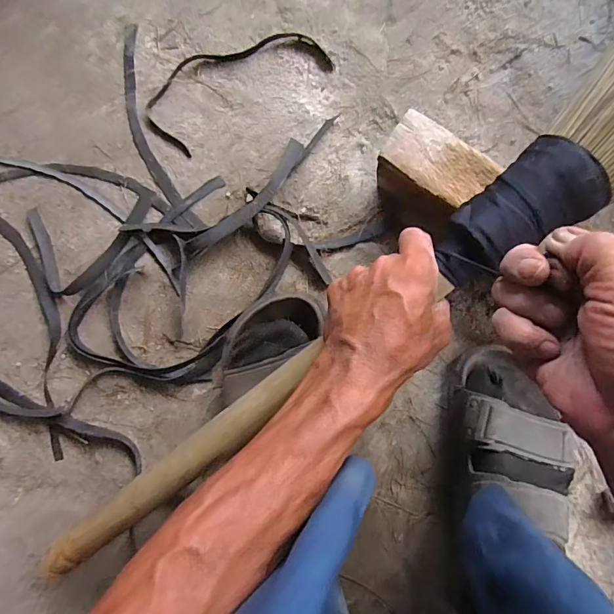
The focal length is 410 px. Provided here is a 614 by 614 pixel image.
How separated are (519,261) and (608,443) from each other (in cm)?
11.1

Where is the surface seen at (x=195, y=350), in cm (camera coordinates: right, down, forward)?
(-12.8, 5.0, 47.2)

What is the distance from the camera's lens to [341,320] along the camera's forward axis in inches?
12.37

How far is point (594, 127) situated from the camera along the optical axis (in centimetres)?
28.9

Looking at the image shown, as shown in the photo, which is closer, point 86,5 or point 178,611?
point 178,611

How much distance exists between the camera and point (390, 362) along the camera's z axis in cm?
28.9

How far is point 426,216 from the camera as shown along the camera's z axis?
1.407ft

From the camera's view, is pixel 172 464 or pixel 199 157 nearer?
pixel 172 464

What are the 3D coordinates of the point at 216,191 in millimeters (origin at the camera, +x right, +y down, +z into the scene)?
(-104, -133, 473)

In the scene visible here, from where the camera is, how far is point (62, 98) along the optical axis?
1.637ft

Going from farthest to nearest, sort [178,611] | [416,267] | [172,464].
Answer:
[172,464] > [416,267] > [178,611]

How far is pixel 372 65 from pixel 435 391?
365 millimetres

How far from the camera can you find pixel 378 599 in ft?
1.49

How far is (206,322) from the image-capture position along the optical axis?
1.528 feet

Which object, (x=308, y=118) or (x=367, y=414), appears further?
(x=308, y=118)

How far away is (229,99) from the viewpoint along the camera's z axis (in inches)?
18.62

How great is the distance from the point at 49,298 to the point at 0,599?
1.288ft

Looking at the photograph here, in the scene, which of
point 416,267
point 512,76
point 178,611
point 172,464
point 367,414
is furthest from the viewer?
point 512,76

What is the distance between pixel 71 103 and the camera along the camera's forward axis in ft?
1.64

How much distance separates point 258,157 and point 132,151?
152 mm

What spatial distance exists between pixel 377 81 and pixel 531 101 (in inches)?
6.40

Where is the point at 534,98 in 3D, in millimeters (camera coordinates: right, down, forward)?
(238, -219, 433)

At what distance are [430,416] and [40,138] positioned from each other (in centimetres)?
56.3
